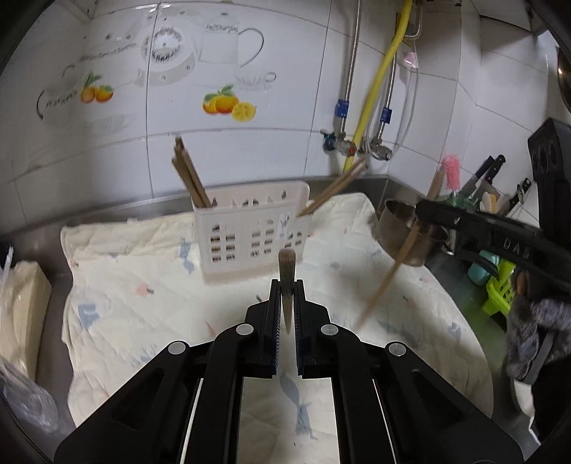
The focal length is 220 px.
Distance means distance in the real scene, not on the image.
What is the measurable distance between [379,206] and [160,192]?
2.037ft

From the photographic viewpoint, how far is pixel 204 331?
27.2 centimetres

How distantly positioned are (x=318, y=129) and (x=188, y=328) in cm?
45.8

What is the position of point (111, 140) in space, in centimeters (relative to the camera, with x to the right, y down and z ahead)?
(-29.5, -15.1, 25.7)

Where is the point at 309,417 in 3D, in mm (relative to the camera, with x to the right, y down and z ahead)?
(25, 222, 190)

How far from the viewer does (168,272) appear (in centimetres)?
34.7

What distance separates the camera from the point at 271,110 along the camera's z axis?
377 mm

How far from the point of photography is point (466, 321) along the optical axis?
0.324 metres

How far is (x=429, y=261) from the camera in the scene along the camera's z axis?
46.2cm

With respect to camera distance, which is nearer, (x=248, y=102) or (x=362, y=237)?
(x=248, y=102)

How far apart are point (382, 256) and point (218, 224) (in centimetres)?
36.6

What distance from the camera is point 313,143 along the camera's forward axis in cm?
46.6

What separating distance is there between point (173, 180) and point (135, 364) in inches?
12.49

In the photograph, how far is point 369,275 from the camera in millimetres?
414

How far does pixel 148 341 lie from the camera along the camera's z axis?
9.18 inches

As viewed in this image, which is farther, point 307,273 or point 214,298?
point 307,273

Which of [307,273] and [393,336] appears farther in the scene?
[307,273]

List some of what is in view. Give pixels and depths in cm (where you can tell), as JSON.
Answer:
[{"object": "white utensil holder", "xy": [250, 232], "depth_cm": 32.0}, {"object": "wooden chopstick", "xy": [287, 271]}, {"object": "quilted cloth", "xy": [143, 271], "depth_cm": 33.0}]
